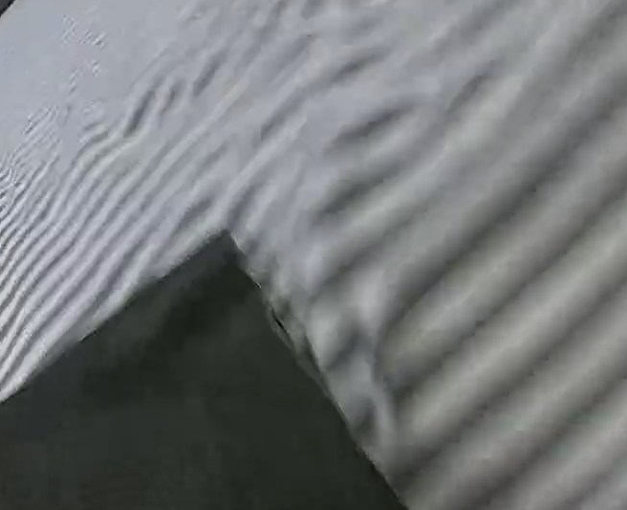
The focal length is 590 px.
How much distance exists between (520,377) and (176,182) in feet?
0.54

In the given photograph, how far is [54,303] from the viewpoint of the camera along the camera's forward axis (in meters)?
0.25

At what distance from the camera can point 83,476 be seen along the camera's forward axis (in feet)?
0.55

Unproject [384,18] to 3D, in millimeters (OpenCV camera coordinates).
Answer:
(30, -94, 219)

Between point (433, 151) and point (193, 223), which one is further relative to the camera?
point (193, 223)

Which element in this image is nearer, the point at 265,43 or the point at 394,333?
the point at 394,333

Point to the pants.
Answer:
(191, 439)

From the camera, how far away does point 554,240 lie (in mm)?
140

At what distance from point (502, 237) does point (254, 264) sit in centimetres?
8.1

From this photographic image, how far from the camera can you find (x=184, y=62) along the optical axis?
29.7cm

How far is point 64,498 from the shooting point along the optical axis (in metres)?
0.17

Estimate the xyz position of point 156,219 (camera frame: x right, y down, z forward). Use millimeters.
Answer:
(-64, -16, 238)

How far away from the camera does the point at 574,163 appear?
0.15 metres

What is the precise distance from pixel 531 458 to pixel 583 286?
0.04 metres

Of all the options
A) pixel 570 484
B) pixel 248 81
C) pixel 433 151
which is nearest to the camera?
pixel 570 484

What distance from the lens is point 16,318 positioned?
27.3 cm

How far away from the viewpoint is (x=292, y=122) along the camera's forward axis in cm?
21.6

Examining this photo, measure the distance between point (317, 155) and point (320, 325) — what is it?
2.54 inches
